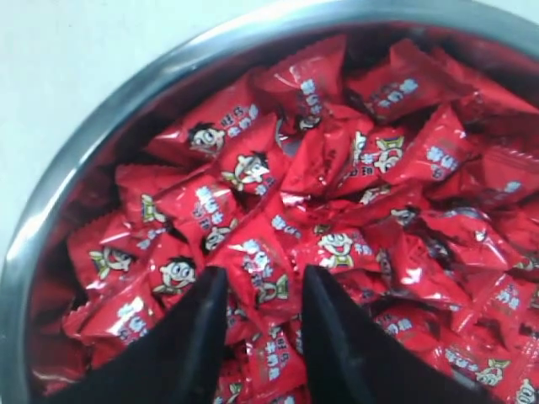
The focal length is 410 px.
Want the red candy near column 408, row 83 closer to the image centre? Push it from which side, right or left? right
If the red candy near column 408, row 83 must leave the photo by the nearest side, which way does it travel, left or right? right
